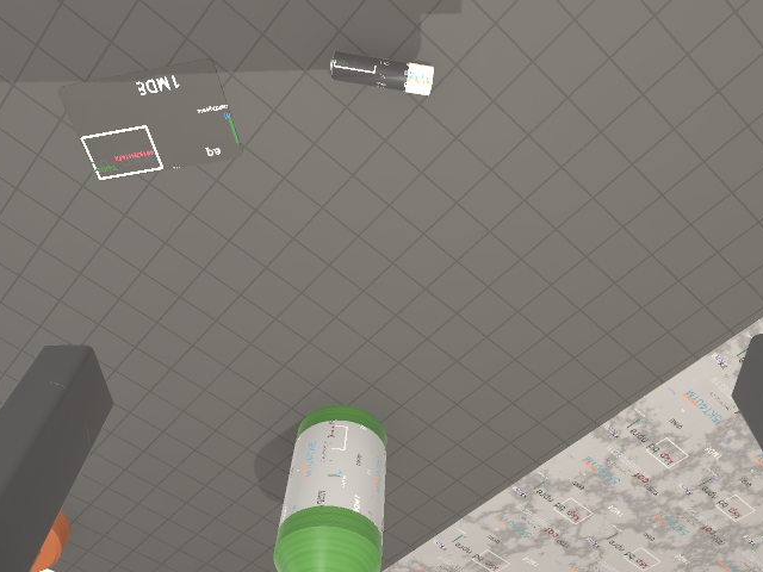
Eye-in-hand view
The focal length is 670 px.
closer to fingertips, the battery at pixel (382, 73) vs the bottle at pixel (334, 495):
the battery
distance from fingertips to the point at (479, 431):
14.9 inches
